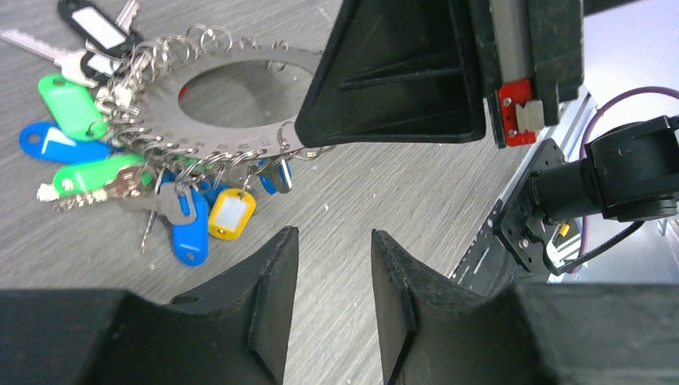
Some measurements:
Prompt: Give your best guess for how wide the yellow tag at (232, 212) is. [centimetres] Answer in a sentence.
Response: Width-wise, the yellow tag at (232, 212) comes in at 2.2 cm.

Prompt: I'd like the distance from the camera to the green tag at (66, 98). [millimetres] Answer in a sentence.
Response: The green tag at (66, 98) is at a depth of 194 mm.

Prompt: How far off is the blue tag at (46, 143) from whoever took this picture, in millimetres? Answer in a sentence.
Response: From the lens, the blue tag at (46, 143) is about 187 mm away.

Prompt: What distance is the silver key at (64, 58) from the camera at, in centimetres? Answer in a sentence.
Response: The distance between the lens and the silver key at (64, 58) is 20.7 cm.

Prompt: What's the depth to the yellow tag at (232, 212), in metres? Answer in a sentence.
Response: The estimated depth of the yellow tag at (232, 212) from the camera is 0.205 m.

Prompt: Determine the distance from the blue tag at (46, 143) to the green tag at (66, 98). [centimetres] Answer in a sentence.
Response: The estimated distance from the green tag at (66, 98) to the blue tag at (46, 143) is 2.9 cm.

